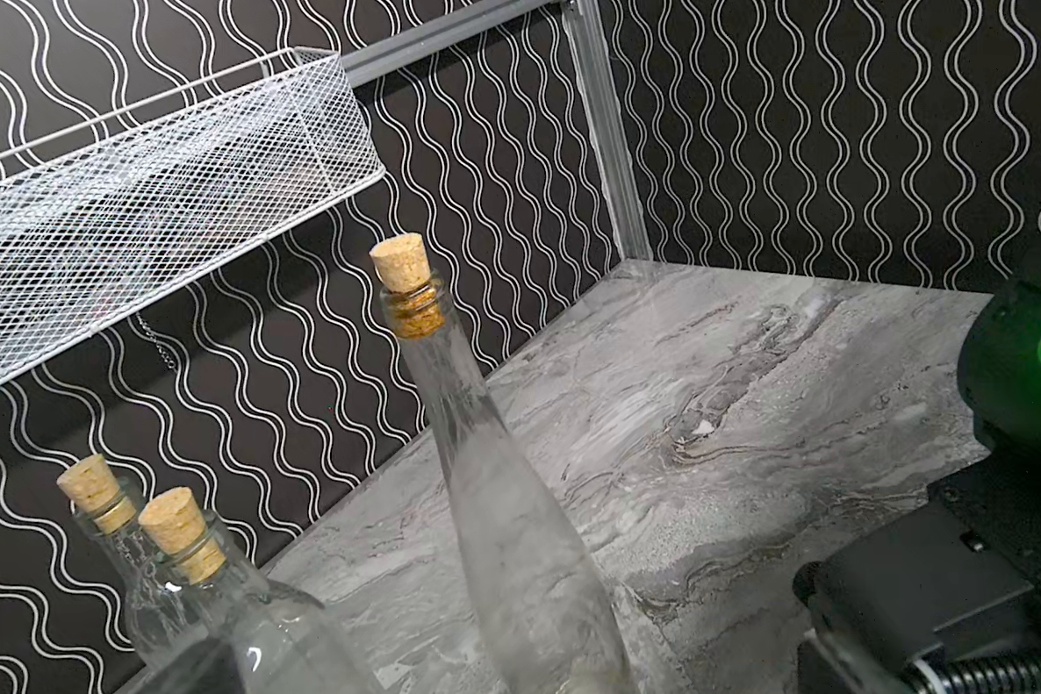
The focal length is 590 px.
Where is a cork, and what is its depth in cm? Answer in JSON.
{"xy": [89, 485], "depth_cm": 30.6}
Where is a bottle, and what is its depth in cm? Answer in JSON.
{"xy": [533, 580], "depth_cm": 29.5}
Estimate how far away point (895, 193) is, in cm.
68.7
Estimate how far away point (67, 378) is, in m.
0.533
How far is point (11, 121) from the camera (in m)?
0.480
